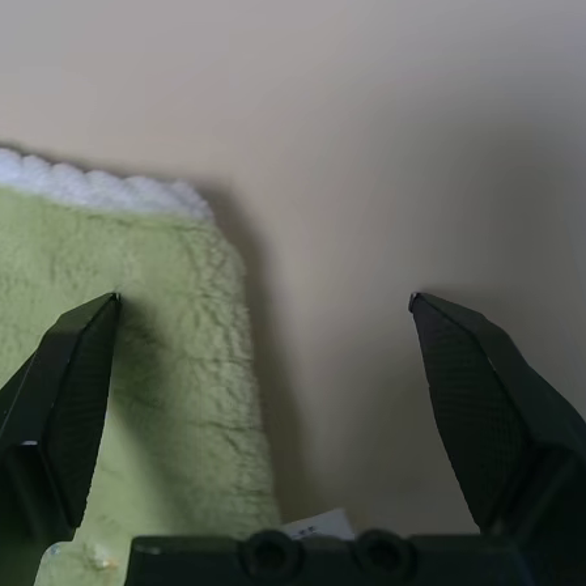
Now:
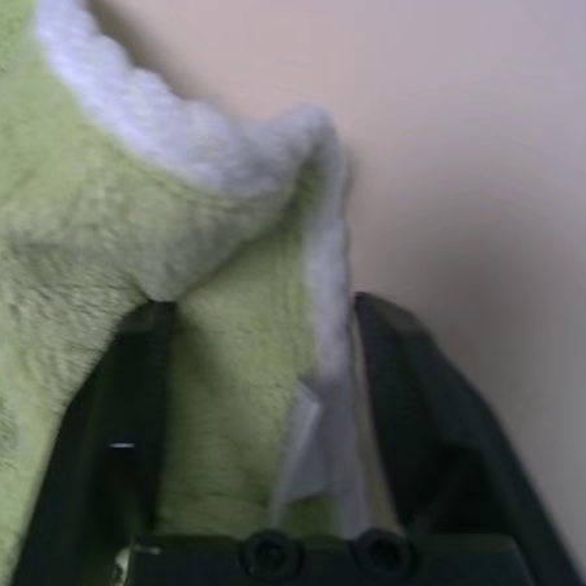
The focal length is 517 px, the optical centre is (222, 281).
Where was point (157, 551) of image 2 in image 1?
on the gripper
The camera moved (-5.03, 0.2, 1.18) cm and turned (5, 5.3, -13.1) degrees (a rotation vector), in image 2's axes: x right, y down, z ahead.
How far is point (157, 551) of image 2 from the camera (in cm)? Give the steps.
Match in image 1: it moves with the camera, so can't triangulate
Estimated depth ~ 6.2 cm
